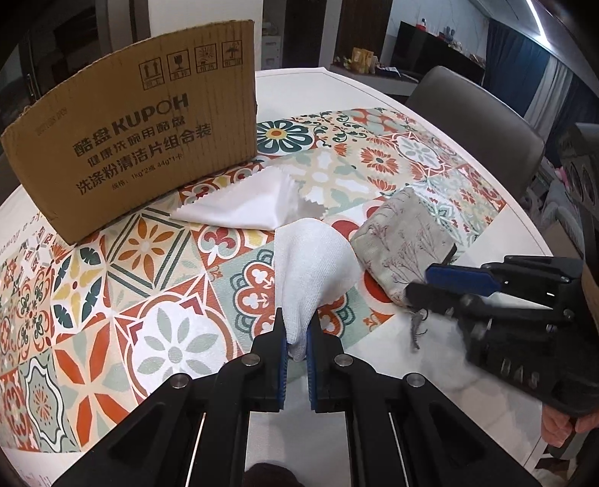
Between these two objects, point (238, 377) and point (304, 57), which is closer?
point (238, 377)

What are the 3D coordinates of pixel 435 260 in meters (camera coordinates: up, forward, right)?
(-0.013, 0.175, 0.116)

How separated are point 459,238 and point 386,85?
2562 millimetres

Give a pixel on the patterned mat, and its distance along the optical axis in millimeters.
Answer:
(147, 302), 145 millimeters

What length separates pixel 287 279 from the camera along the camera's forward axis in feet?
0.374

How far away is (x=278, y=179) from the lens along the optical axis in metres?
0.196

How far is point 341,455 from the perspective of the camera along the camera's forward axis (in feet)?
0.327

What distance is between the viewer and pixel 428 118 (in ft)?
1.518

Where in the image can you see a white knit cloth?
(314,260)

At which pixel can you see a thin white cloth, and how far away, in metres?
(238, 207), 0.187 metres

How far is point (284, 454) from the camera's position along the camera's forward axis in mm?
98

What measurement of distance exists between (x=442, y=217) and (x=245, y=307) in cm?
22.0

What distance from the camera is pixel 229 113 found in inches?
7.01

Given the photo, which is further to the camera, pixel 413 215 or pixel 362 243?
pixel 413 215

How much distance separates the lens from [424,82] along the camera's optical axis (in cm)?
44.0

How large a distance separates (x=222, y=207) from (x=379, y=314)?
0.498 feet

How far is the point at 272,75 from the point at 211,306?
54.8cm

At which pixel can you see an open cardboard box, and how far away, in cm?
(139,122), 13.3 cm

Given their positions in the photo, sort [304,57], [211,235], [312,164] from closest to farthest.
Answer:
[211,235] → [312,164] → [304,57]

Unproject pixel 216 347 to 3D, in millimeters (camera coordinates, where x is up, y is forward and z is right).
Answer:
(-67, 134, -54)

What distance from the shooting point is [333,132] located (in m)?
0.295
